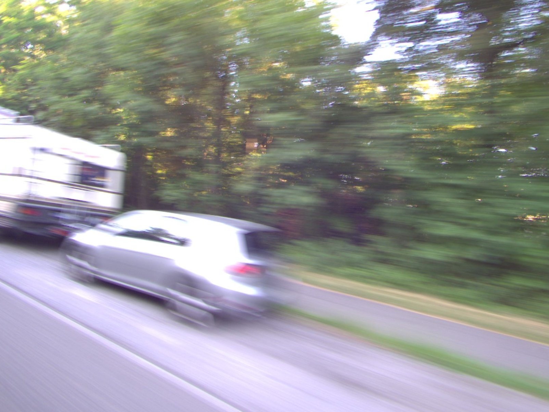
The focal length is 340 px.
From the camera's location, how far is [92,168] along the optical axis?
8847mm

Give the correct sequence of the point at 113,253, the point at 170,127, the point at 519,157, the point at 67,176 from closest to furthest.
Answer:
the point at 113,253 < the point at 519,157 < the point at 67,176 < the point at 170,127

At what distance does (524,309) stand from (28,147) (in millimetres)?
11311

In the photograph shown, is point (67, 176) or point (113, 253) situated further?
point (67, 176)

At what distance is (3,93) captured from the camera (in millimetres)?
19070

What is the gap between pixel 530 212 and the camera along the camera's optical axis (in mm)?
6752

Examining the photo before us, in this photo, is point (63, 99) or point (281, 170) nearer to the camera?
point (281, 170)

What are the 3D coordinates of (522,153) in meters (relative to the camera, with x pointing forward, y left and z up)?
(8.14, -6.08, 1.25)

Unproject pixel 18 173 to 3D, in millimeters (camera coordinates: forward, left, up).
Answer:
(7570, 5551, 681)

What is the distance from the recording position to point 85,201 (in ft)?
28.3

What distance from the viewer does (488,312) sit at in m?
6.86

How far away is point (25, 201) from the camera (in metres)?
7.50

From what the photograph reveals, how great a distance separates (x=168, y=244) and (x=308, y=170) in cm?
691

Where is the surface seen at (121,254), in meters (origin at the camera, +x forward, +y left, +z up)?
(5.38, 2.38, -0.74)

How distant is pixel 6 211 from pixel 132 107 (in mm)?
5239

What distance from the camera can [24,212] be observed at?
24.7ft

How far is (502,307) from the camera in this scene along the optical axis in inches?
277

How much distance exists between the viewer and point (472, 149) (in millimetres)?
6929

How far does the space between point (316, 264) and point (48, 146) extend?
23.6 ft

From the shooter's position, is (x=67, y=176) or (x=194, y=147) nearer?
(x=67, y=176)

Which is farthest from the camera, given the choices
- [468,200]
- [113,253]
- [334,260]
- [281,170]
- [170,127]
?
[170,127]

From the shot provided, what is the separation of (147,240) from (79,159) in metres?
4.56

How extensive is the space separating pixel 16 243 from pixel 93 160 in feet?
9.30
